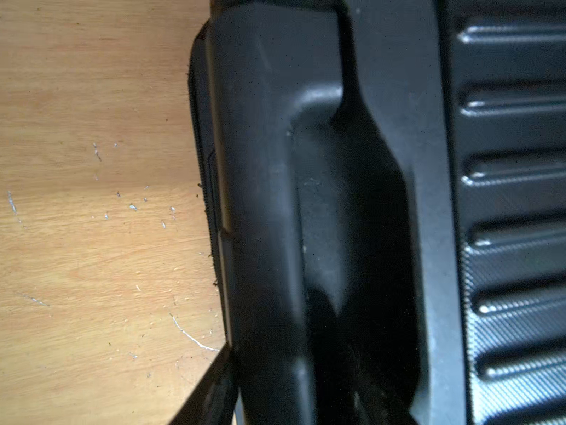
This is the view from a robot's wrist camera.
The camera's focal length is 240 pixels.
From the viewpoint of this photo, point (86, 229) is 22.8 cm away.
A string stretched from point (50, 97) to point (105, 162) would measure 7.7 cm.
The range offset of point (50, 97) beyond point (398, 157) is 15.6 cm.
The real-world distance between point (125, 230) and point (86, 229) is approximately 3.4 cm.
Along the camera's viewing axis, point (105, 162) is 23.5 cm out.
The image puts point (125, 230) at a depth of 23.4 cm.
